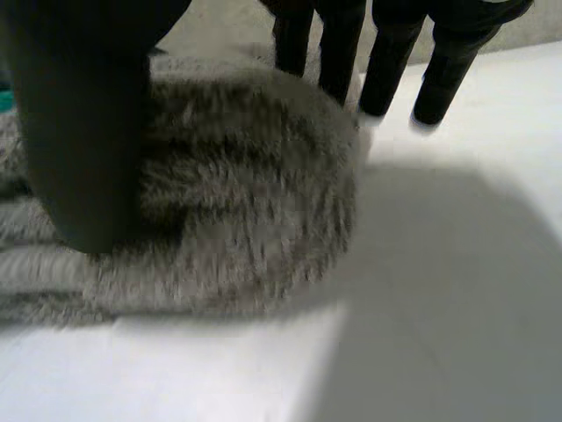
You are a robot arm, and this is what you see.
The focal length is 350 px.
Question: The point at column 535, row 51 nearer to the lens than the point at column 212, row 37? Yes or no?
Answer: yes

Question: Camera distance of the point at column 488, row 49?
Answer: Seen from the camera, the point at column 488, row 49 lies at a depth of 51.6 cm.

Question: Estimate the distance between the camera and the point at column 544, row 25.
Answer: From the viewpoint of this photo, the point at column 544, row 25 is 48.4 cm away.

Question: Can you tell if the point at column 194, row 25 is more than 170 cm away from the camera? Yes or no?
Answer: no

Question: I'm wondering how far the point at column 488, row 49 is from the point at column 212, row 37.
Answer: The distance from the point at column 212, row 37 to the point at column 488, row 49 is 48.7 cm.

Question: Compute the norm of the vector from the point at column 187, row 35 to the point at column 544, row 25.
Answer: The actual distance between the point at column 187, row 35 and the point at column 544, row 25 is close to 60.6 cm.

Question: Please tell me the depth of the point at column 187, row 35 as seen from the camera.
Answer: Measured from the camera, the point at column 187, row 35 is 69.8 cm away.

